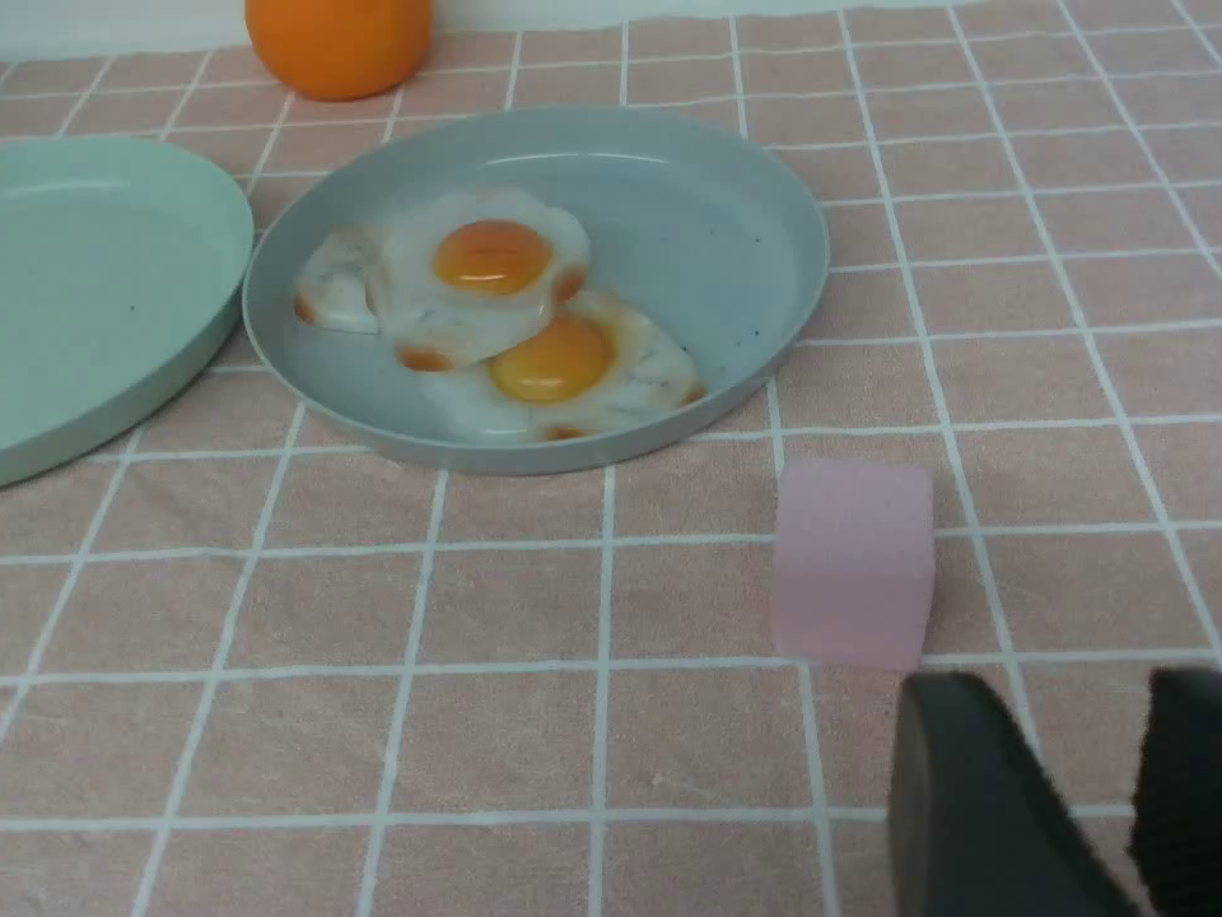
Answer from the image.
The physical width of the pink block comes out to 3.5 centimetres.
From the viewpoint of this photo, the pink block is 25.6 centimetres away.
